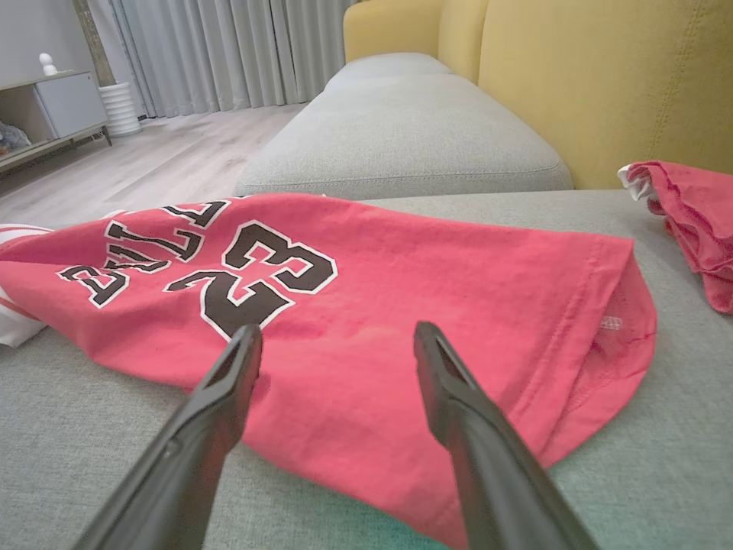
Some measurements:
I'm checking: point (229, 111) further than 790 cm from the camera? No.
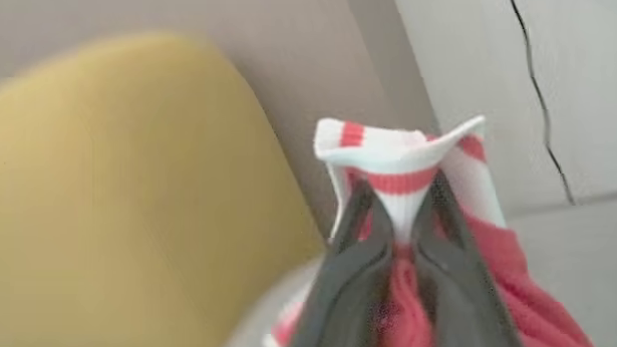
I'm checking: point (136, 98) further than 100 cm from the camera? No.
